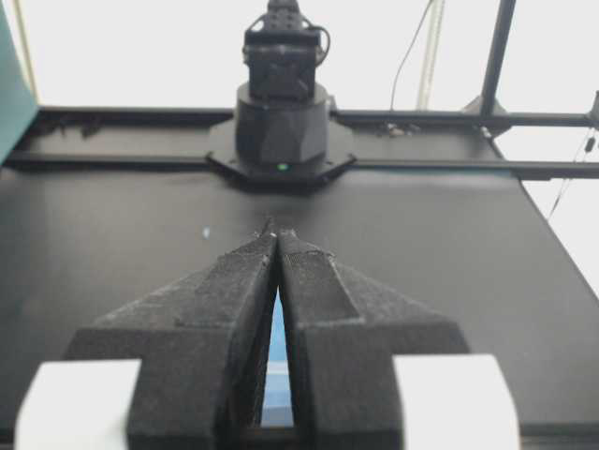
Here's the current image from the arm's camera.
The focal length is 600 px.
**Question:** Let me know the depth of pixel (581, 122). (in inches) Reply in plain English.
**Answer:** The camera sees pixel (581, 122) at a depth of 34.2 inches.

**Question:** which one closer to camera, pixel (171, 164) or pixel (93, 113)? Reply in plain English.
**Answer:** Between pixel (171, 164) and pixel (93, 113), the one that comes first in depth is pixel (171, 164).

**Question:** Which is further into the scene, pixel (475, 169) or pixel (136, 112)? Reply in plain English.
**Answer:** When pixel (475, 169) and pixel (136, 112) are compared by camera distance, the farther is pixel (136, 112).

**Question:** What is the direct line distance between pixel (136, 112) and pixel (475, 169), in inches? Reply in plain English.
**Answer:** The segment joining pixel (136, 112) and pixel (475, 169) has a length of 18.8 inches.

